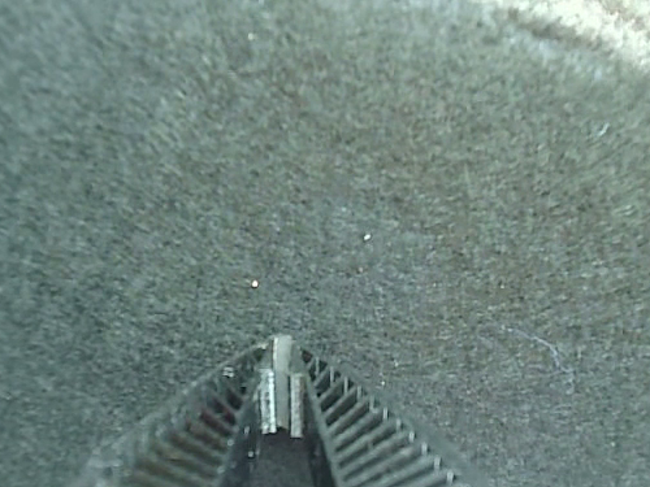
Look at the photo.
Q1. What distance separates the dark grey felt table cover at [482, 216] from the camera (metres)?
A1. about 0.15 m

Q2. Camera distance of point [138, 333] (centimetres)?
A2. about 15 cm

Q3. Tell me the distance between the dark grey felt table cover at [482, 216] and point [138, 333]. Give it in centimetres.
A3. about 9 cm

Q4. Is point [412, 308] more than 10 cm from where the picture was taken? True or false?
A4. true

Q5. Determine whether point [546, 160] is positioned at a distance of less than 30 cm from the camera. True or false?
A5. true

